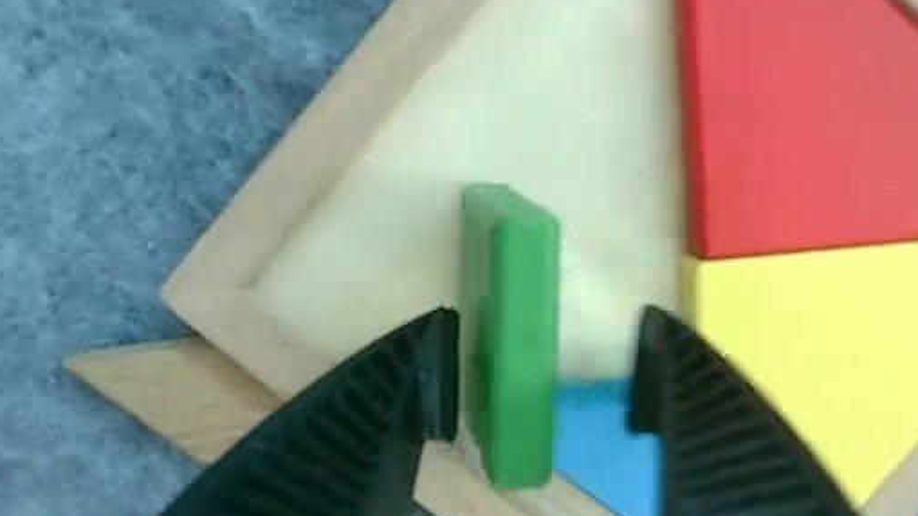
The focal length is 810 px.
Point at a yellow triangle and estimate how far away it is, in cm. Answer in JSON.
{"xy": [864, 341], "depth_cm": 13.4}
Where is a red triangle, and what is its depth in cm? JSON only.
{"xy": [837, 130], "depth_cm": 13.0}
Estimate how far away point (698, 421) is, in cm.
9.7
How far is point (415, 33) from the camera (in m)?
0.13
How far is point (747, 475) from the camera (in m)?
0.09
